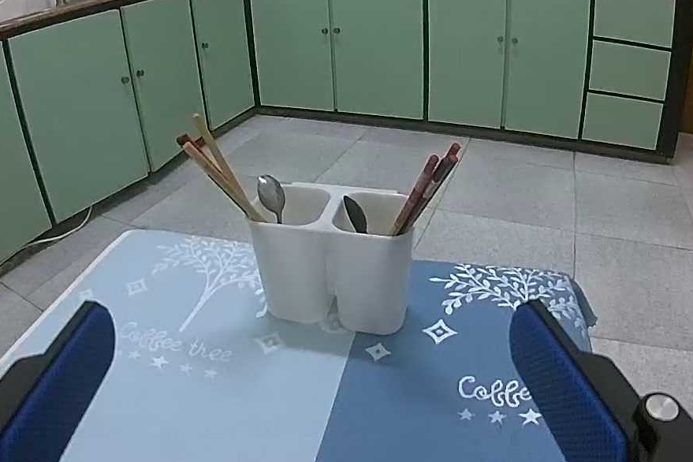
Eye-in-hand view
Operator: Where the white two-compartment utensil holder at <313, 260> currently is, that's where the metal spoon at <270, 188> should go; what's the move in the camera's left/right, up/down and forward/back directions? In centimetres, please. Count right and up and forward as positive.
Robot: (4.2, -6.4, -3.6)
Operator: Is the white two-compartment utensil holder at <313, 260> too wide to grasp if the fingers open to 6 centimetres?
Robot: Yes.
